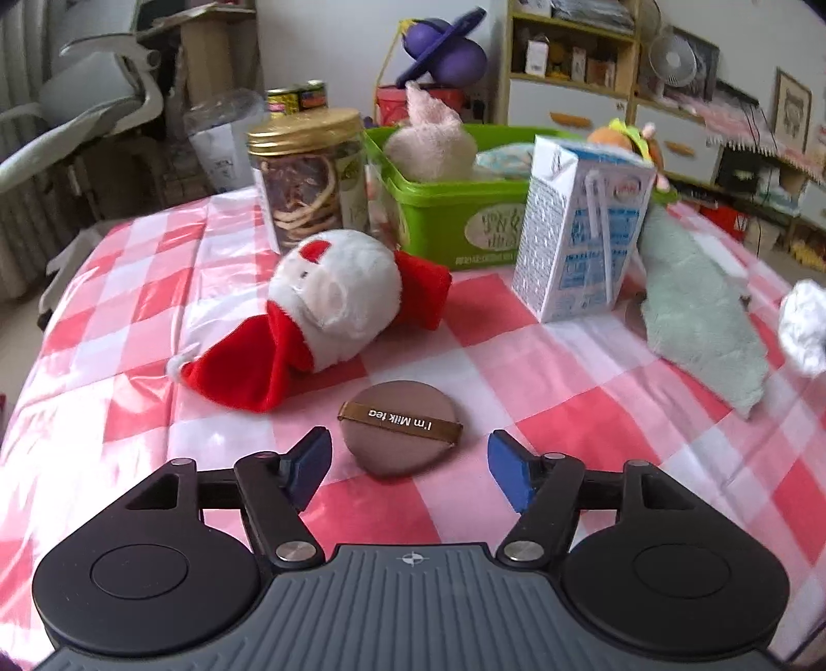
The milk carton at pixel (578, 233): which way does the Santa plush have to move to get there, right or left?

Right

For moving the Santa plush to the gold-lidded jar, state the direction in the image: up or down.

Up

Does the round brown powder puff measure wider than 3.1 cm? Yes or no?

Yes

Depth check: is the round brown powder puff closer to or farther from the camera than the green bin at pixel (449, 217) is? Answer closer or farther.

Closer

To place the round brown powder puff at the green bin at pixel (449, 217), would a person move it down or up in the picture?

Up

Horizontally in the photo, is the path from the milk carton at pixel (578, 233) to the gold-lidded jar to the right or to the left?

Left

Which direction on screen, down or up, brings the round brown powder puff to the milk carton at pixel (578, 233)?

Up

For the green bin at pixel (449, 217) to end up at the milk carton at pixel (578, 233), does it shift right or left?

Right

